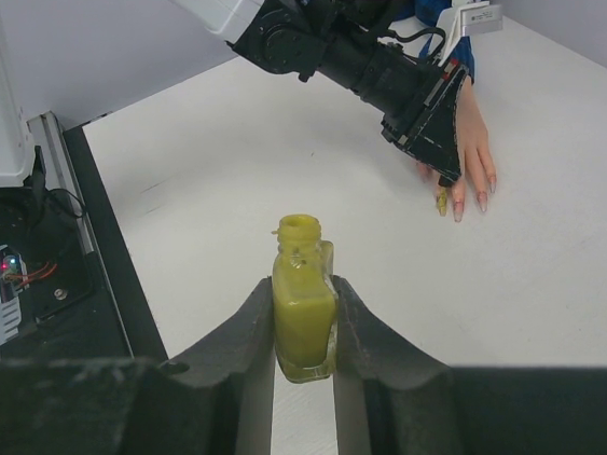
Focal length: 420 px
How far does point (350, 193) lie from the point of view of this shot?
~20.9 in
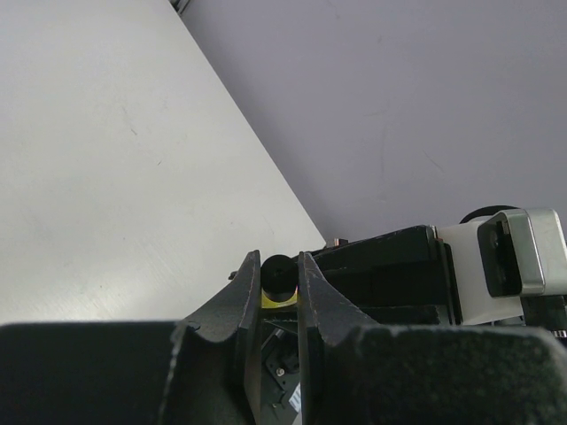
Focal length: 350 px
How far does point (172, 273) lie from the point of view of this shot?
~22.2 in
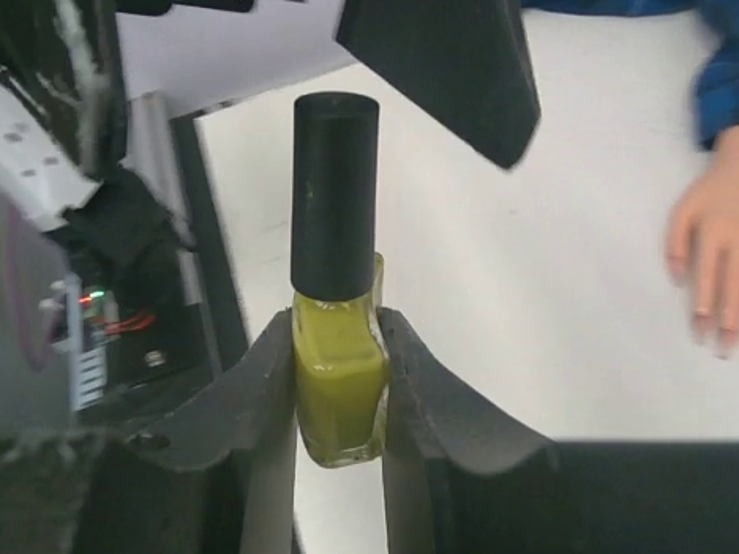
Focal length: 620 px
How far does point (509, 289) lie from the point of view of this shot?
~21.4 in
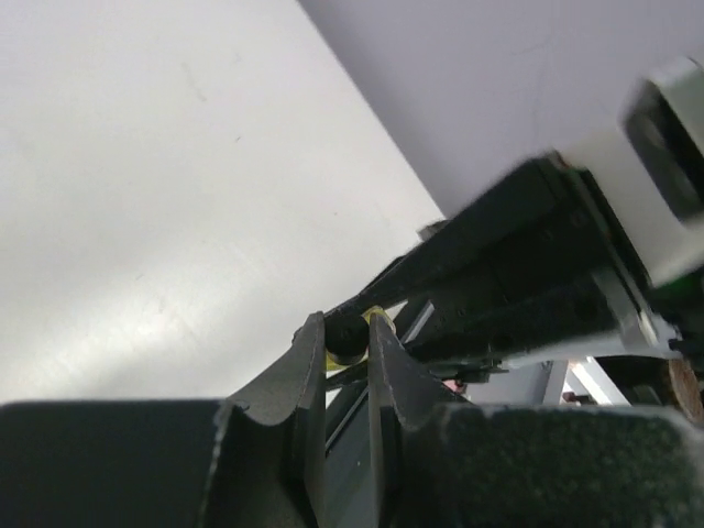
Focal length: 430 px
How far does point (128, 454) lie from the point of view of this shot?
~1.3 in
